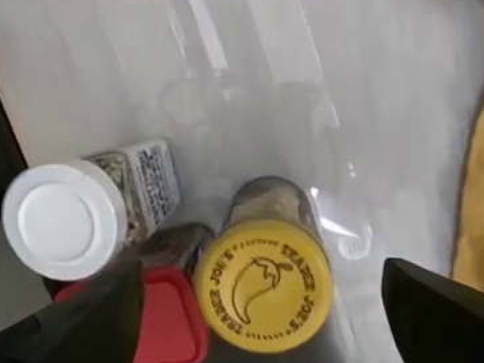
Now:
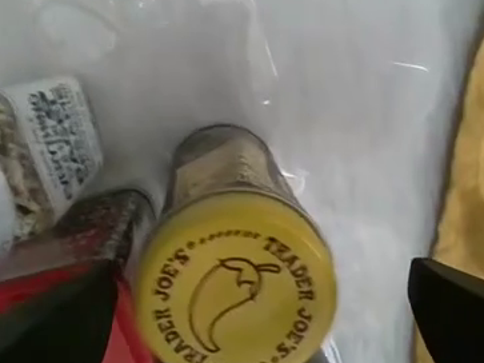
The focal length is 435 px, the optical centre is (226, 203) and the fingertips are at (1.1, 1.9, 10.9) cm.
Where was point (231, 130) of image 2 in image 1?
[276, 181]
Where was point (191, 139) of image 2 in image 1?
[245, 187]
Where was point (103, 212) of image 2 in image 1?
[177, 239]
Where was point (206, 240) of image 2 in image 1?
[244, 245]
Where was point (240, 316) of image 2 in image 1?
[266, 299]
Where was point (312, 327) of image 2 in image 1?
[314, 310]
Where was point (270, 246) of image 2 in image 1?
[285, 251]
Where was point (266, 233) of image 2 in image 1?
[282, 242]
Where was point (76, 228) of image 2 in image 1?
[158, 248]
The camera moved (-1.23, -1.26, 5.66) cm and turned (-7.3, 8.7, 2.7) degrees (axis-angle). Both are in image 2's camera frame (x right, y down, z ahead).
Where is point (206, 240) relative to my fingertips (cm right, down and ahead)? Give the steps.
Same point in image 1: (244, 245)
Lens distortion: small
With the camera's turn undone = (244, 245) rotated by (7.3, -8.7, -2.7) degrees = (178, 190)
Disparity in y = 190 - 240 = -50 px
Pixels from centre = 190 - 203 = -13 px
Depth = (focal length · move down - pixels from centre · move ahead) / disparity = (435 · (-1.26) - (-13) · 5.66) / (-50) = (-548.1 - (-73.58)) / (-50) = -474.52 / (-50) = 9.5 cm
Right of the camera = (x - centre x) · depth / focal length = (206 - 226) · 9.5 / 435 = -0.4 cm
Down from the camera = (y - centre y) · depth / focal length = (240 - 203) · 9.5 / 435 = 0.8 cm
From the fingertips = (right, down, depth) - fingertips = (-0.4, 0.8, 9.5) - (1.1, 1.9, 10.9) = (-1.5, -1.1, -1.4) cm
Between the fingers? maybe
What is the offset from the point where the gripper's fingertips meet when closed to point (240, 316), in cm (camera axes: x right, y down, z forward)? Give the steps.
Same point in image 1: (266, 299)
Lens distortion: small
With the camera's turn undone = (266, 299) rotated by (7.3, -8.7, -2.7) degrees = (203, 241)
Disparity in y = 241 - 316 = -75 px
Pixels from centre = 241 - 203 = 38 px
Depth = (focal length · move down - pixels from centre · move ahead) / disparity = (435 · (-1.26) - 38 · 5.66) / (-75) = (-548.1 - 215.08) / (-75) = -763.18 / (-75) = 10.2 cm
Right of the camera = (x - centre x) · depth / focal length = (240 - 226) · 10.2 / 435 = 0.3 cm
Down from the camera = (y - centre y) · depth / focal length = (316 - 203) · 10.2 / 435 = 2.6 cm
From the fingertips = (right, down, depth) - fingertips = (0.3, 2.6, 10.2) - (1.1, 1.9, 10.9) = (-0.8, 0.7, -0.7) cm
Between the fingers? yes
